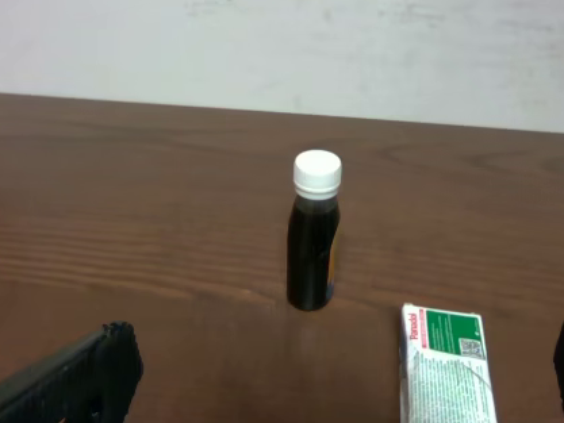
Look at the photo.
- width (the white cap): 3 centimeters
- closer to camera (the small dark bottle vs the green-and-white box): the green-and-white box
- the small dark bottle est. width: 3 centimeters
